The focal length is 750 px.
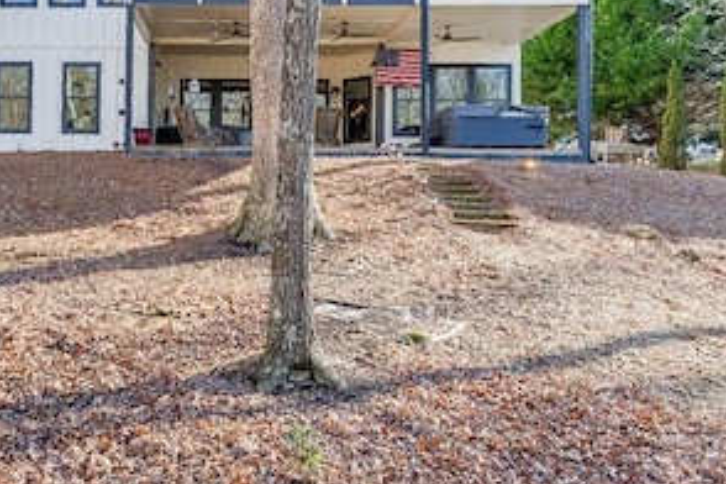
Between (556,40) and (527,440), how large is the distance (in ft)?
83.5

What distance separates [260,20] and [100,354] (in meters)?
4.43

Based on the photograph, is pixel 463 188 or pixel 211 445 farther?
pixel 463 188

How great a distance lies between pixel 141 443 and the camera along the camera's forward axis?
11.4ft

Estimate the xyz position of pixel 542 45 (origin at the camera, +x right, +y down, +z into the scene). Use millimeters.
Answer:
(6073, -7001, 27837)

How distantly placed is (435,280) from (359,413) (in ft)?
10.3

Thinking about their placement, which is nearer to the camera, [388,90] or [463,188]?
[463,188]

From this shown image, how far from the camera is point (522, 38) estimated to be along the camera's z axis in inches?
701

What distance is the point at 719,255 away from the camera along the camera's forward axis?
30.2 feet

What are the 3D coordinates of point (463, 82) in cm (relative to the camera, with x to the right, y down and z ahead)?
(220, -373, 1796)

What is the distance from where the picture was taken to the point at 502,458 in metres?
3.92

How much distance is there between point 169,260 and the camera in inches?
280

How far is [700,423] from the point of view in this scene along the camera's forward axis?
4.69 m

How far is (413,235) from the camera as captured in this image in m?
8.65

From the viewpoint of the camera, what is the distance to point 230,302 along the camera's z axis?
577 cm

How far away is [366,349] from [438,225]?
4260 mm

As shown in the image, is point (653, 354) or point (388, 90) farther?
point (388, 90)

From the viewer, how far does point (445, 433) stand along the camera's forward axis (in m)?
4.07

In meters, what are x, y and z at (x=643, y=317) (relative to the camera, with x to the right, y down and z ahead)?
(2.16, 0.57, 6.76)

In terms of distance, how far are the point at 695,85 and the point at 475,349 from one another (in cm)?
2658

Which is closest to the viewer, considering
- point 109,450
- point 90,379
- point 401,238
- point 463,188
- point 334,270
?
point 109,450

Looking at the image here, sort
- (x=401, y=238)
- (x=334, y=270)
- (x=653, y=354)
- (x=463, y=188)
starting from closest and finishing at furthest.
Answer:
(x=653, y=354)
(x=334, y=270)
(x=401, y=238)
(x=463, y=188)

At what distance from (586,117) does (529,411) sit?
10983mm
